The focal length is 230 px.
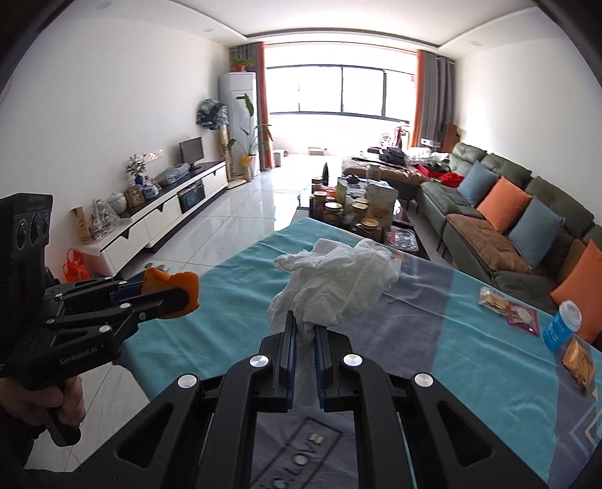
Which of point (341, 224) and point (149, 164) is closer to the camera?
point (341, 224)

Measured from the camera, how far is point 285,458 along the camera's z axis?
0.502 ft

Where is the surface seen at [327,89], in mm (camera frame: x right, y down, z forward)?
(536, -3720, 3975)

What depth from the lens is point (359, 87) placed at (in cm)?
382.2

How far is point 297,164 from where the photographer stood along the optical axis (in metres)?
4.101

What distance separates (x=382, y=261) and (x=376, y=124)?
5.325 metres

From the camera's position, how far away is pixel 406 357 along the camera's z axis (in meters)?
0.242

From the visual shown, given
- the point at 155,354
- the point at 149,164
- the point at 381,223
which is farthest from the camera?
the point at 149,164

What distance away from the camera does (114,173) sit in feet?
4.684

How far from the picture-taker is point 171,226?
192.8 cm

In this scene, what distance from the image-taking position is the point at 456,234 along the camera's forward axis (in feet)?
4.435

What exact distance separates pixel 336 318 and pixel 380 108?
542.1 cm

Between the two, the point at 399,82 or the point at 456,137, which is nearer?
the point at 456,137

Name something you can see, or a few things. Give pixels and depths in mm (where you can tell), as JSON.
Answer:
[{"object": "gold packet", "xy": [579, 363]}, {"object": "blue cup", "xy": [563, 325]}, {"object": "crumpled white tissue", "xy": [339, 278], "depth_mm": 110}, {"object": "green sofa", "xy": [555, 195]}]

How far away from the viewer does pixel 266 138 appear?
11.084ft

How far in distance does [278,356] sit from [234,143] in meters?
3.618

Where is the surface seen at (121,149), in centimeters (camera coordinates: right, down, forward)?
(-165.4, -102.6, 143.3)

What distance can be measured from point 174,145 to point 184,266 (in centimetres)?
165.5
